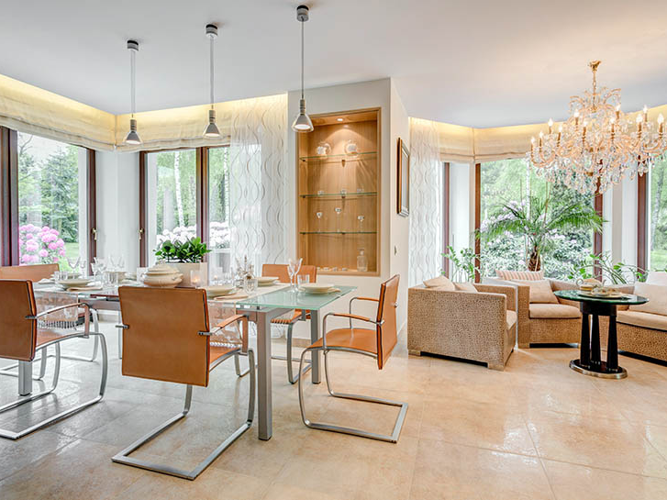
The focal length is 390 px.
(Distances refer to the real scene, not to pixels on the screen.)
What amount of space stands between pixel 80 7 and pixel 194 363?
2.51 m

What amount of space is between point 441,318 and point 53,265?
136 inches

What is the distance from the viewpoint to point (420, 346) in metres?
3.60

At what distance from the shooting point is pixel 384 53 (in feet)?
10.9

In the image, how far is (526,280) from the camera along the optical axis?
4.47 m

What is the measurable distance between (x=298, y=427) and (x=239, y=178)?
3.17 metres

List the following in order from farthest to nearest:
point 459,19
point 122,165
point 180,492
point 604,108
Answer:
point 122,165
point 604,108
point 459,19
point 180,492

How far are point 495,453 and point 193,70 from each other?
12.5 ft

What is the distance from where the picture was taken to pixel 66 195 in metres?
4.86

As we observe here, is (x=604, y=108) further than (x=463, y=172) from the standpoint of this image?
No

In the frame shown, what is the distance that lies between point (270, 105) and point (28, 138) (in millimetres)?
2726

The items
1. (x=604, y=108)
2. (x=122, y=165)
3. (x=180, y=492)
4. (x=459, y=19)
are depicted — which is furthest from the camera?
(x=122, y=165)

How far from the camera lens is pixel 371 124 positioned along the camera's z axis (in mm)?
4146

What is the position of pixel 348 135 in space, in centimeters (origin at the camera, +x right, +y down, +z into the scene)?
(16, -123, 423)

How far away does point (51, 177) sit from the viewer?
465 cm

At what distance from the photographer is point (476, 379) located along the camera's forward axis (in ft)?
10.1

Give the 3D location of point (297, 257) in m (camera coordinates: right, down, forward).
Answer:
(-0.38, 0.08, 4.19)

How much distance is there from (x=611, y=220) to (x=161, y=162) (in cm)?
604

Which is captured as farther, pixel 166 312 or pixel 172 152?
pixel 172 152

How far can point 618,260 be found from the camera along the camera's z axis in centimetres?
503

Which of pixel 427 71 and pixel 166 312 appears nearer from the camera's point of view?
pixel 166 312

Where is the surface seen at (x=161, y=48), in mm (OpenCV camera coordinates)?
(-1402, -1649, 3189)

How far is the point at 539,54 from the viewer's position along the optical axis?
130 inches
